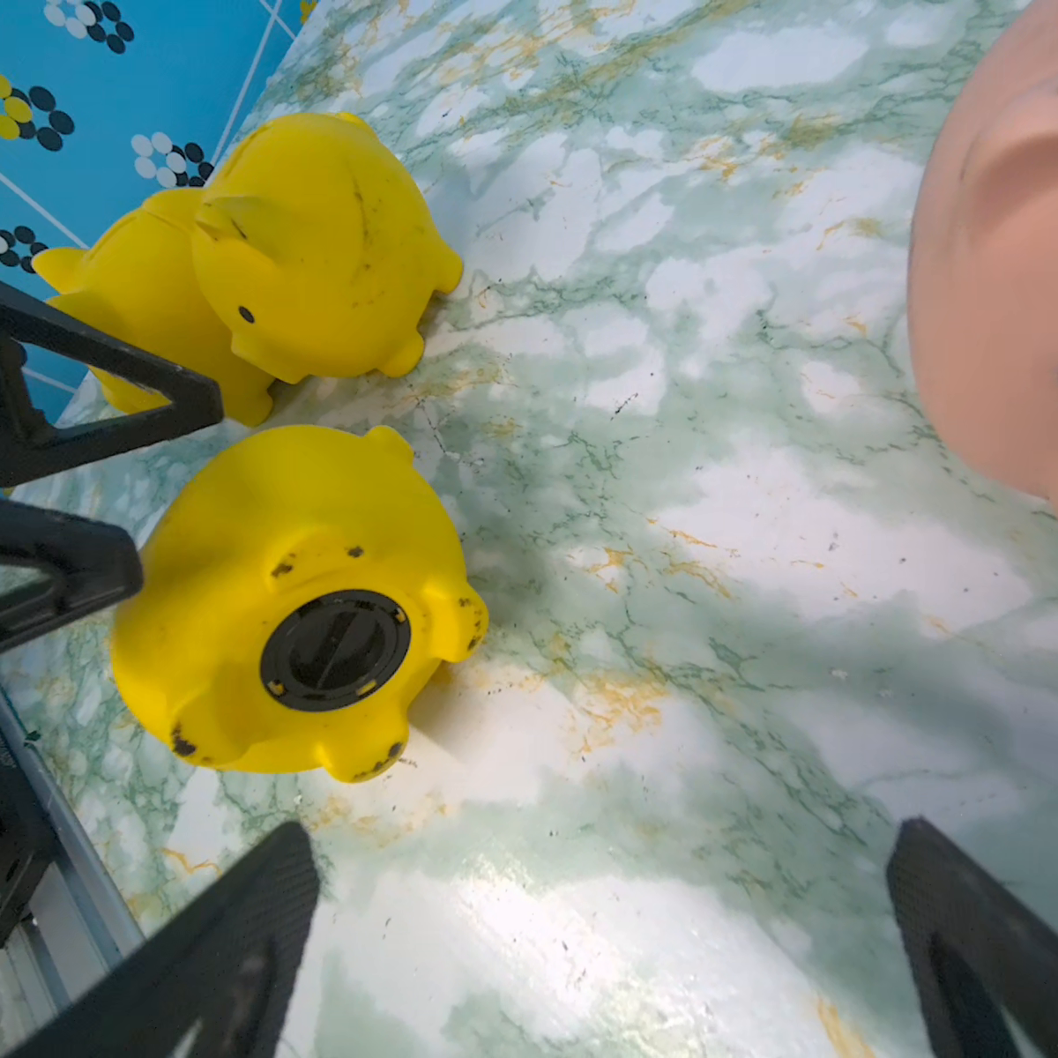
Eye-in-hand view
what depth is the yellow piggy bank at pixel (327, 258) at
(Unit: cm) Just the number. 25.8
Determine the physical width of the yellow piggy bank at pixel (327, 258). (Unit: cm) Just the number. 10.8
